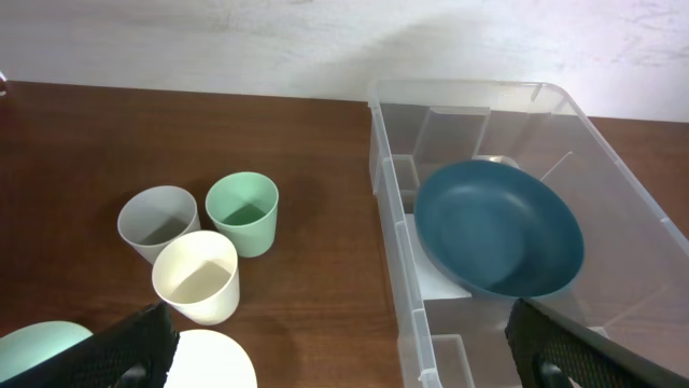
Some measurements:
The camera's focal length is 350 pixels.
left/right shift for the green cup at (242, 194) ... 12.2 centimeters to the left
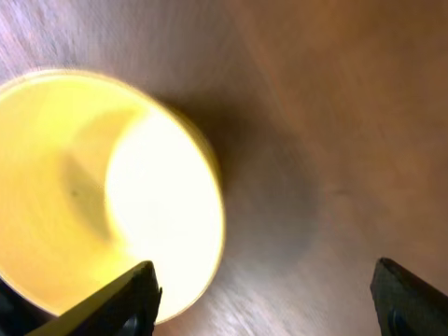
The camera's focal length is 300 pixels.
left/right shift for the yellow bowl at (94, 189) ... 10.0 centimeters to the left
